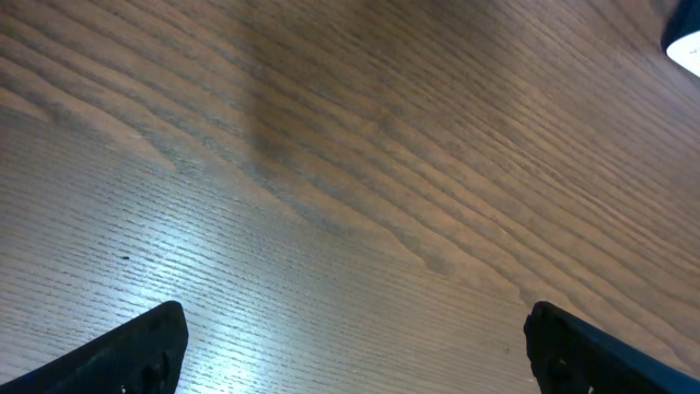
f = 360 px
**Question:** how far do I still have to push forward to be even with the white barcode scanner at pixel 681,34
Use cm.
**Answer:** 18.3

**Question:** Need the vertical delta between the gripper's pointing axis and the white barcode scanner at pixel 681,34 in gripper coordinates. Use cm. Positive means up.
**Answer:** 6.7

**Question:** Sideways move to line up with the white barcode scanner at pixel 681,34, please. Use cm. Use signs: + is right.
**Answer:** 21.4

